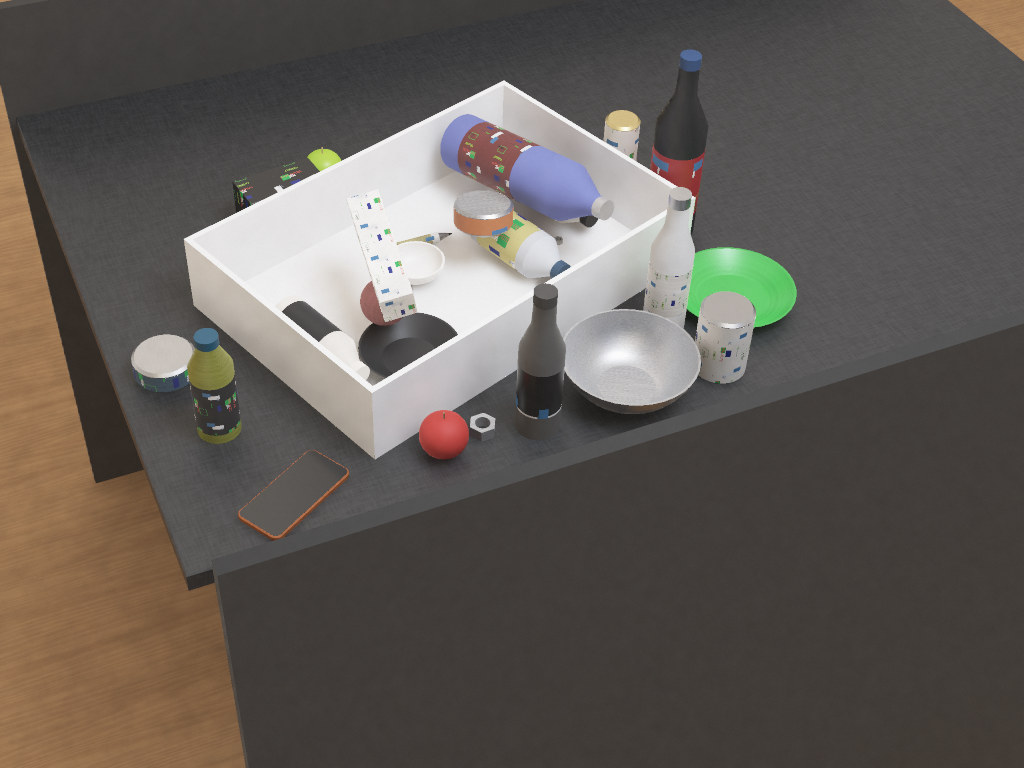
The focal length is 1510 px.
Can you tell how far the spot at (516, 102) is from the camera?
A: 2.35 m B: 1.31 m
A

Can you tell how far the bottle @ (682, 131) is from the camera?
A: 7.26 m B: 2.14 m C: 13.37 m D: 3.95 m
B

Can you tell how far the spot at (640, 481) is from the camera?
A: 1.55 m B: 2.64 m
A

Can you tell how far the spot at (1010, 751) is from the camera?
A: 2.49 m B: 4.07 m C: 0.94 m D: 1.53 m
A

